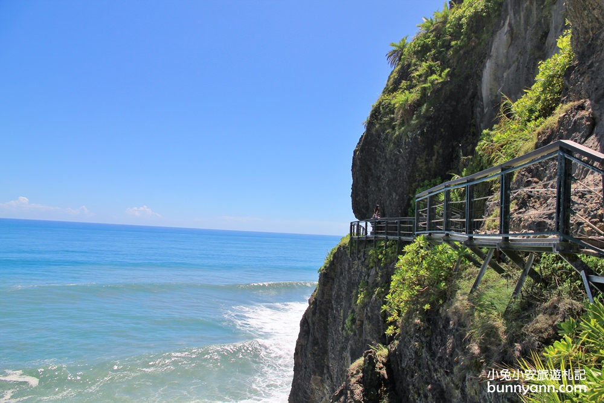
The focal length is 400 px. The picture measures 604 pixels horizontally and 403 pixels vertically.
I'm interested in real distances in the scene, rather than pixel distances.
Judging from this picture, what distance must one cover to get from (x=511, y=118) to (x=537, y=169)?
4655mm

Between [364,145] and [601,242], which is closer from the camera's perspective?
[601,242]

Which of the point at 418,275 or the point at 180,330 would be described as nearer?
the point at 418,275

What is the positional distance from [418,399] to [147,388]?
52.3 ft

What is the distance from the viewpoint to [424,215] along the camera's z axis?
10.1 metres

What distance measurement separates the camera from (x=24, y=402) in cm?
1644

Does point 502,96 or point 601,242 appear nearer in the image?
point 601,242

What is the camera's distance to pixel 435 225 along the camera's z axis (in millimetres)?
9383

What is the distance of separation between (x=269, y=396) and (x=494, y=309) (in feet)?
52.0

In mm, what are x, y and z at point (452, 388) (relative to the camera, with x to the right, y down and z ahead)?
(1864, 2317, 4938)

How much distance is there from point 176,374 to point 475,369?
18497 mm

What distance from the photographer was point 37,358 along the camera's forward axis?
2056 centimetres

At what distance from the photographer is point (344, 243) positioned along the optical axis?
53.4ft

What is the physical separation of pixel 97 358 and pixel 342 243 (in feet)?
49.0

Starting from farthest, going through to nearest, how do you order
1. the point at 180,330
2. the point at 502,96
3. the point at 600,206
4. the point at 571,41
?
the point at 180,330
the point at 502,96
the point at 571,41
the point at 600,206

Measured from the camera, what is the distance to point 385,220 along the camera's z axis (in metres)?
12.1

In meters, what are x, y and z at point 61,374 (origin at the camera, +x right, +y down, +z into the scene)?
(-11.49, 8.26, 19.09)

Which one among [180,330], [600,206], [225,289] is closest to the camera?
[600,206]

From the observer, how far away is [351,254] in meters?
14.8

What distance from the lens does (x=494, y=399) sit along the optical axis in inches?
154

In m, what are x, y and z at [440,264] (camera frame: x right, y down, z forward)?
(2.27, 1.04, 6.55)

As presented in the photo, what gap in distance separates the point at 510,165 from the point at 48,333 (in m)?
28.5

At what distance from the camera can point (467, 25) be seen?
14039 millimetres
